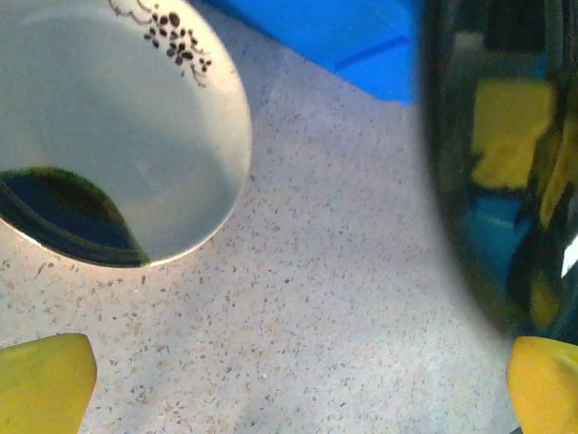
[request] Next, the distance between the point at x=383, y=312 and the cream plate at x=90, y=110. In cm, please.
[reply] 28.0
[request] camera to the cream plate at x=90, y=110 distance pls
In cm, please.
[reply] 20.4
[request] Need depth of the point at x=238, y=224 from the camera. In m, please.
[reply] 0.264
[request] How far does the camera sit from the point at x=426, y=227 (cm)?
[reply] 43.8
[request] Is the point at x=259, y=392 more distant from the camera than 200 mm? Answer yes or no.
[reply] yes
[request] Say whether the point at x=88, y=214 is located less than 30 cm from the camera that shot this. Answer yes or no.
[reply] yes
